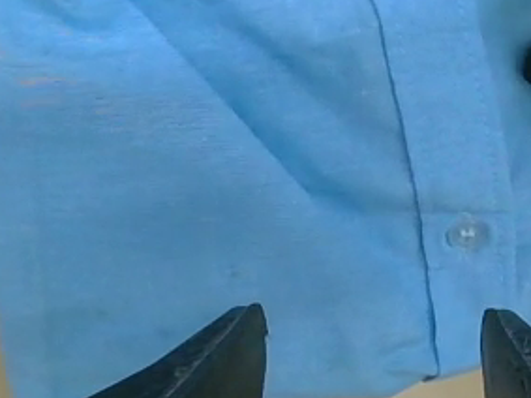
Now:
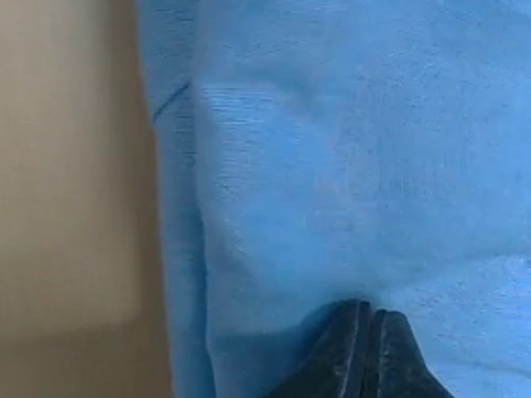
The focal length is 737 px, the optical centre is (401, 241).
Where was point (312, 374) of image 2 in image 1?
on the gripper
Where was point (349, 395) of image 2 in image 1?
on the gripper
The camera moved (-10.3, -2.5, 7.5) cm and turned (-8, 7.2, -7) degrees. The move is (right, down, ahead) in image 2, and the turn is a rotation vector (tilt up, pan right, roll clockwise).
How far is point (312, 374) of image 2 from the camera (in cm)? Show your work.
Match in image 1: it moves with the camera, so can't triangulate
Depth ~ 10.4 cm
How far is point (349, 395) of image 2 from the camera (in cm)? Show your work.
Match in image 1: it moves with the camera, so can't triangulate
Depth ~ 9.7 cm
